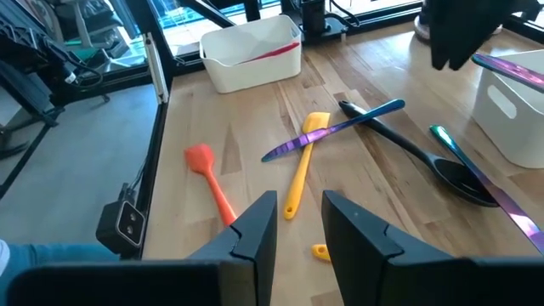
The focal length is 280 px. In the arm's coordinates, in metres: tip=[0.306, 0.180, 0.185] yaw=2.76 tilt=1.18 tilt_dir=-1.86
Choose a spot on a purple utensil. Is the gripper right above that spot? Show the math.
Purple utensil: at (510, 69)
Where the gripper would land: below the image
Offset right in the image ≈ 0.262 m
Offset up in the image ≈ 0.254 m
Image right, in the arm's axes = (cos(yaw), sin(yaw)) = (cos(2.76), sin(2.76)) = (-0.928, 0.372)
Image up, in the arm's axes = (-sin(yaw), cos(yaw)) = (-0.372, -0.928)
Move = offset right × image right + offset up × image up = 0.262 × (-0.928, 0.372) + 0.254 × (-0.372, -0.928) = (-0.338, -0.138) m
New position = tip + move = (0.306, 0.180) + (-0.338, -0.138) = (-0.032, 0.042) m
Length of the move = √((-0.338)² + (-0.138)²) = 0.365 m
Lined up (within 0.02 m)? 0.365 ≥ 0.02, so no
